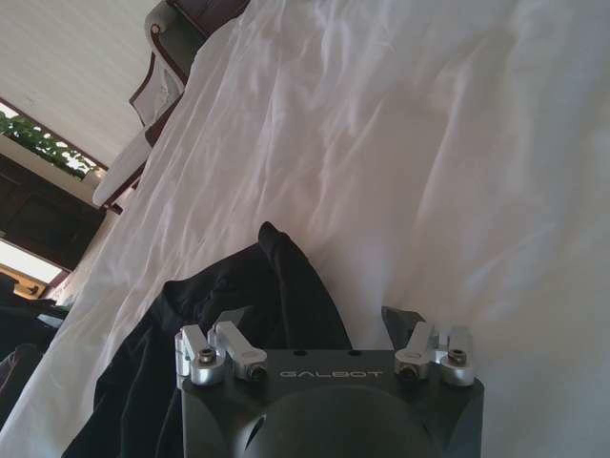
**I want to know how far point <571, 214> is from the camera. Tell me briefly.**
Its depth is about 6.3 inches.

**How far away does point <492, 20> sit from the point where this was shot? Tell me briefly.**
It's 11.3 inches away.

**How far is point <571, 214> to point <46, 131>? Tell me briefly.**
It comes to 180.1 inches.

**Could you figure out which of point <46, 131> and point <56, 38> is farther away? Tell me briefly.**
Looks like point <46, 131>.

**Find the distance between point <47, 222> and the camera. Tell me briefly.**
About 162.7 inches.

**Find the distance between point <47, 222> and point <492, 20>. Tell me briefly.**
approx 191.6 inches

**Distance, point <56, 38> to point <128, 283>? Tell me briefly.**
Best guess: 140.4 inches.

